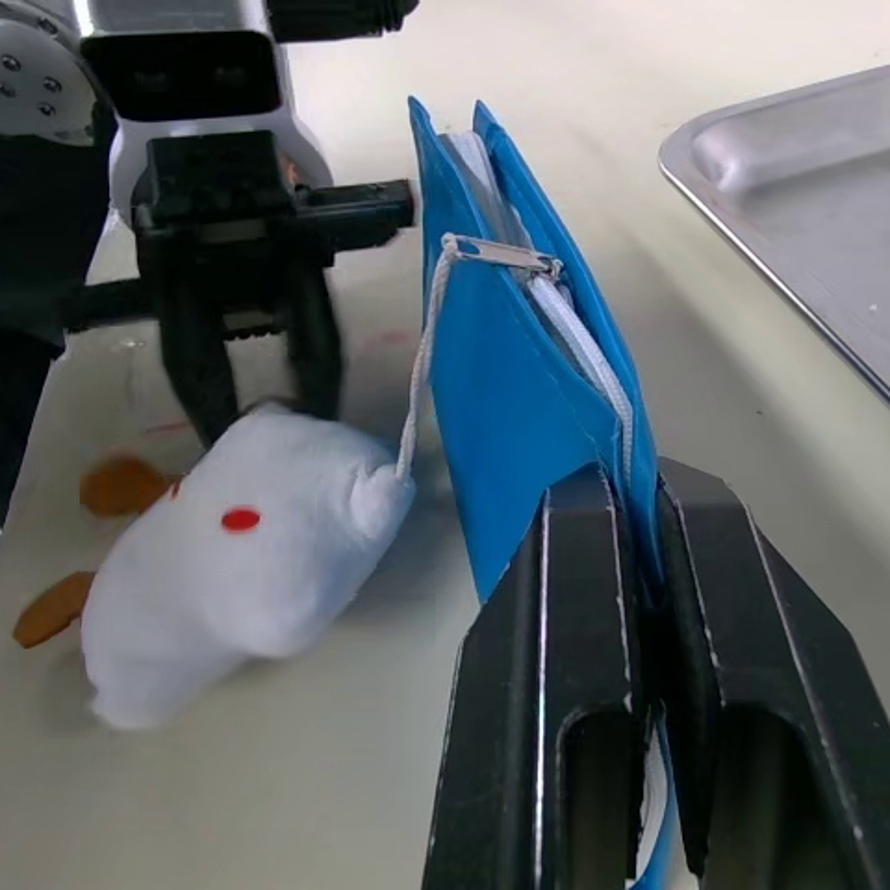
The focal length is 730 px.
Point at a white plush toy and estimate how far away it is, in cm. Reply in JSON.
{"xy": [247, 551], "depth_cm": 15.4}
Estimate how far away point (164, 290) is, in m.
0.203
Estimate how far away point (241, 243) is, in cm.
20.3
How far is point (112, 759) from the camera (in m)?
0.149
